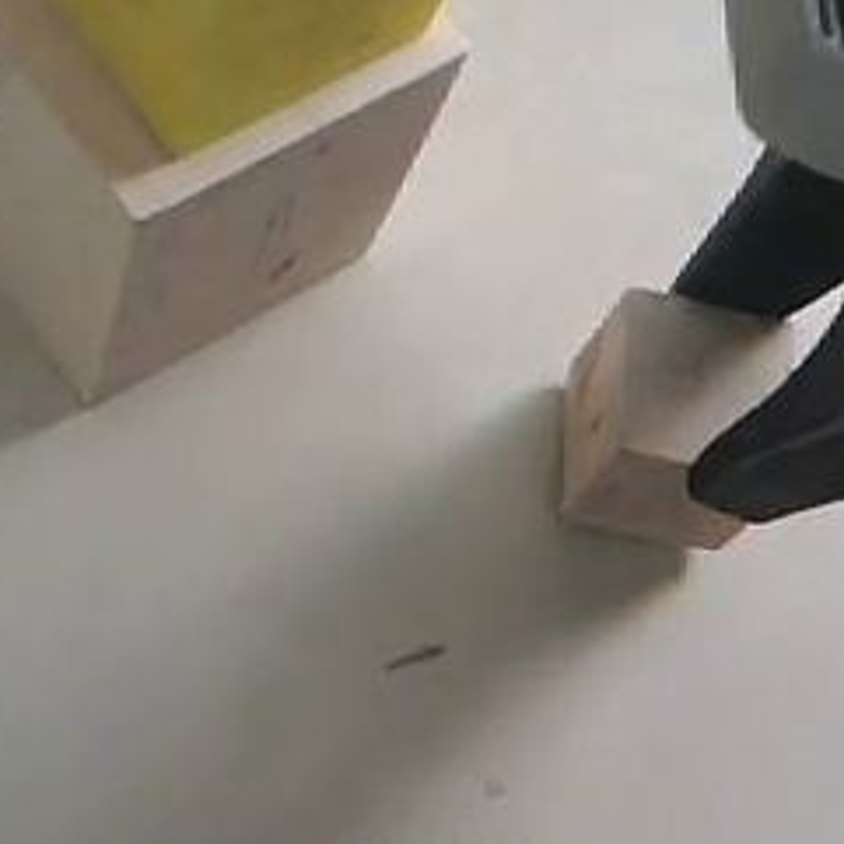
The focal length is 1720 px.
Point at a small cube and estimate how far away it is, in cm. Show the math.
Pixel: (674, 369)
Edge pixels: (641, 541), (699, 307)
Size in pixels = √((699 - 641)² + (541 - 307)²) = 241 px
Actual size ≈ 5.5 cm
Depth = focal length × actual size / size in pixels = 1720 × 5.5 / 241 = 39.3 cm
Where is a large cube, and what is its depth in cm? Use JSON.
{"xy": [222, 1], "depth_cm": 26.4}
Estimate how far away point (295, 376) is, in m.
0.382
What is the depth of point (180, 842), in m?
0.338
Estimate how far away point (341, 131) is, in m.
0.320
